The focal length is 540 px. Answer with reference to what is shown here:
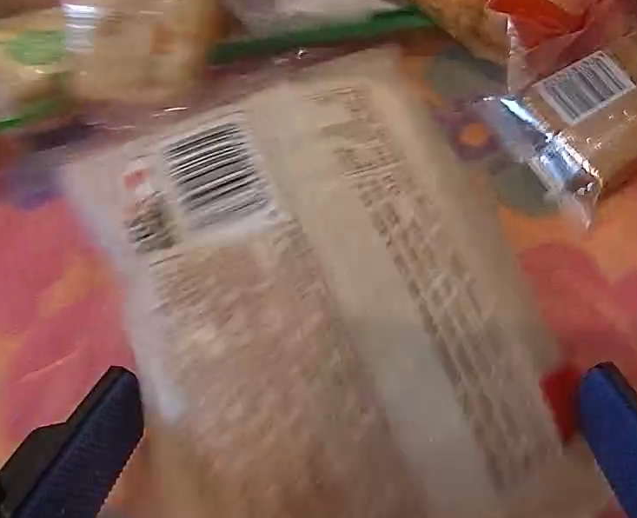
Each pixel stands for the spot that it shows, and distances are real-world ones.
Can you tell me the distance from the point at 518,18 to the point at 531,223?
5.3 centimetres

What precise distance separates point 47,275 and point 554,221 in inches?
5.40

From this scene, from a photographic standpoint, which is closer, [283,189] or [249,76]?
[283,189]

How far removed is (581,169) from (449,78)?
0.048m

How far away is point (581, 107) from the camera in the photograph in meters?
0.125

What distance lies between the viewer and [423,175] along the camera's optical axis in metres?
0.117

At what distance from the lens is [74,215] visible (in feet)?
0.469

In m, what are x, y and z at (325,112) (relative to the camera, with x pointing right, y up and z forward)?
(0.001, 0.035, 0.125)

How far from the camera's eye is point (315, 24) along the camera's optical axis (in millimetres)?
139

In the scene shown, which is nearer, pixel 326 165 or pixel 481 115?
pixel 326 165

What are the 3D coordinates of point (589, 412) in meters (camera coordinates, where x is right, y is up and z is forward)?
(0.055, -0.033, 0.098)

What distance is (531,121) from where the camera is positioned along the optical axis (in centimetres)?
12.9

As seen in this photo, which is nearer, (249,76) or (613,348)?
(613,348)

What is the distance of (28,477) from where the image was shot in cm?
7.2

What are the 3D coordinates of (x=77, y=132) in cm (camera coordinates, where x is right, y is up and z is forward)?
(-7.6, 3.8, 15.4)

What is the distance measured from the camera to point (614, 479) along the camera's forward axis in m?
0.085

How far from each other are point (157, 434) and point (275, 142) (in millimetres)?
73

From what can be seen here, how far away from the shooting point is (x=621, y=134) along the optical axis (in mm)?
122

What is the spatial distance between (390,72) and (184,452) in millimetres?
107

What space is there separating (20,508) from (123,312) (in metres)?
0.069

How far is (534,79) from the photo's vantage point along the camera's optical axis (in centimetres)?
12.8
